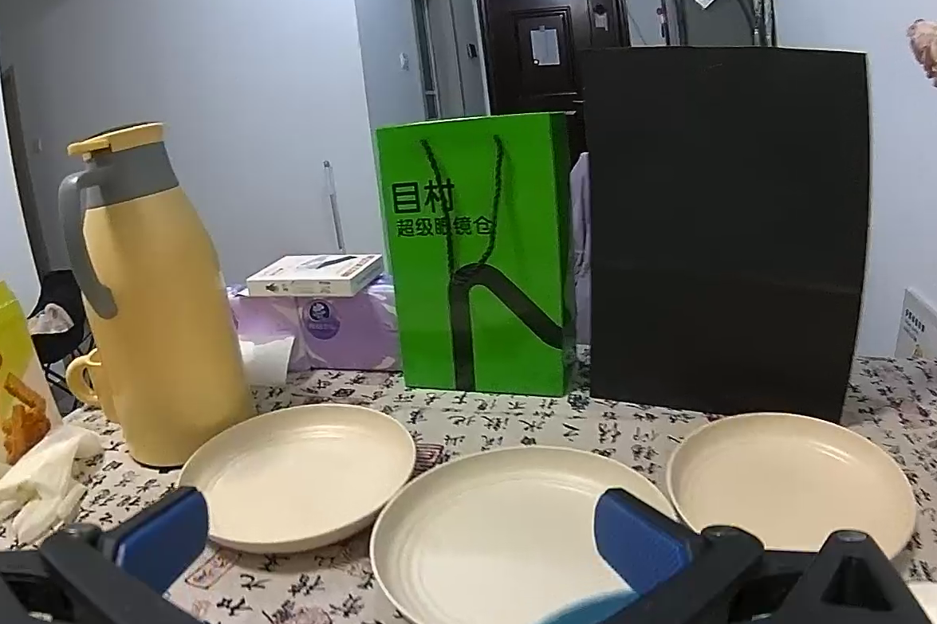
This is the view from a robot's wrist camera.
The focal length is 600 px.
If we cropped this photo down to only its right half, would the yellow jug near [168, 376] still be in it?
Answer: no
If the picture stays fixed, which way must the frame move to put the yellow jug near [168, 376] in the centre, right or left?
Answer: left
